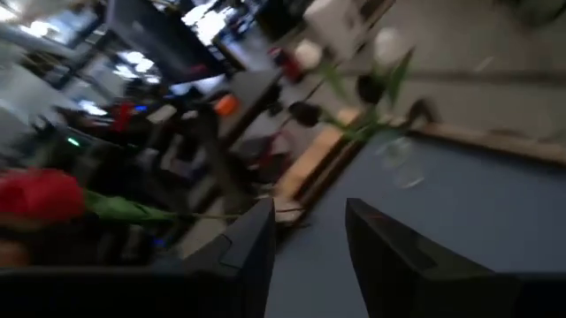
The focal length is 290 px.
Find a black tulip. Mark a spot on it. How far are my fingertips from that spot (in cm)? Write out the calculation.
Where the fingertips would meet: at (313, 209), depth ~ 10.9 cm
Black tulip: at (305, 111), depth ~ 39.3 cm
Forward = object depth - fingertip depth = 39.3 - 10.9 = 28.4 cm
Right of the fingertips ~ 1.7 cm
Down from the fingertips ~ -8.5 cm
Total distance = sqrt(forward**2 + right**2 + down**2) = sqrt(28.4**2 + 1.7**2 + (-8.5)**2) = 29.7 cm
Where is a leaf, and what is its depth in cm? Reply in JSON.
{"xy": [400, 71], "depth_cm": 39.8}
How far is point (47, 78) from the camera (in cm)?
411.4
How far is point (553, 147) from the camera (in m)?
0.441
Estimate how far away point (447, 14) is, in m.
2.347
